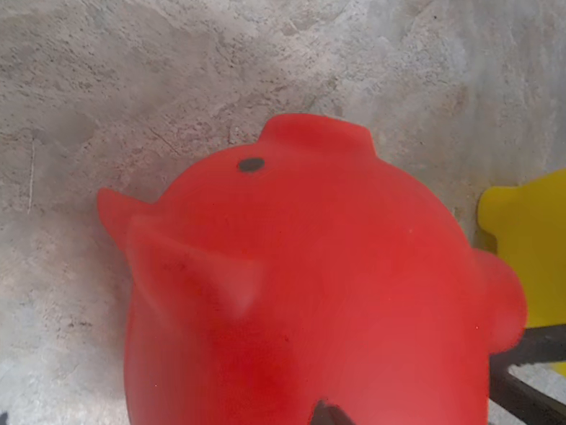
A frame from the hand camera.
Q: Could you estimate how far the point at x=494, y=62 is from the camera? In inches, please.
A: Looks like 12.5 inches.
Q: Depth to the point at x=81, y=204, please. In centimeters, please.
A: Around 15.9 centimeters.
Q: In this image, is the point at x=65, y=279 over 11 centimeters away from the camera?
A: Yes.
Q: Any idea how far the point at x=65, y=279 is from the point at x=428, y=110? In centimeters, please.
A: Approximately 20.8 centimeters.
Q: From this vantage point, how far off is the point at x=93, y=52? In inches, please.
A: The camera is 6.1 inches from the point at x=93, y=52.
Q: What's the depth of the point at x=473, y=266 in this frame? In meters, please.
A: I'd estimate 0.137 meters.
